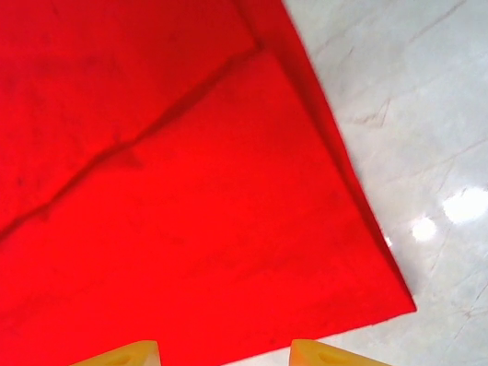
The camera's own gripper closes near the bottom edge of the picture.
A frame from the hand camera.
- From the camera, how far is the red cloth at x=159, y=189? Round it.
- The distance between the camera and the red cloth at x=159, y=189 comes out to 17 centimeters.
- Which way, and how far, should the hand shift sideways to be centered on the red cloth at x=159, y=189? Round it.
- The left/right displacement of the red cloth at x=159, y=189 relative to the tool tip is 3 centimeters to the left.
